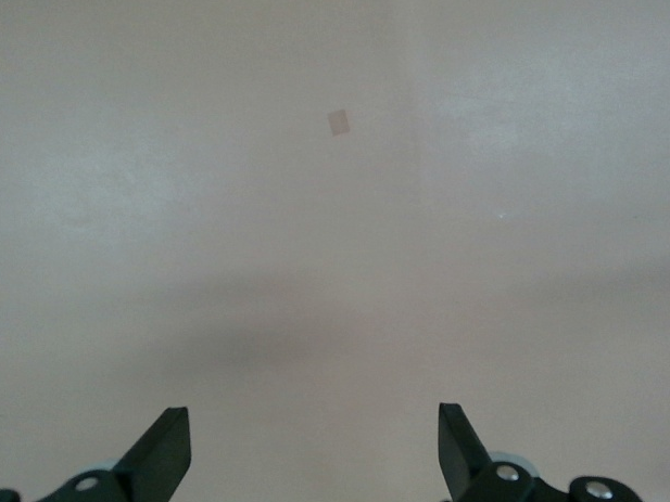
Depth reading at the surface at (x=548, y=85)? Reply in plain English.
Its depth is about 518 mm.
What's the distance to the surface at (x=542, y=54) from the camera position? Reply in plain English.
Around 513 mm.
What is the direct line distance between the surface at (x=548, y=85) and the surface at (x=634, y=329)? Reply in plain English.
My estimate is 344 mm.
How far is the surface at (x=444, y=374) from the surface at (x=546, y=327)? Reply in plain English.
That's roughly 153 mm.
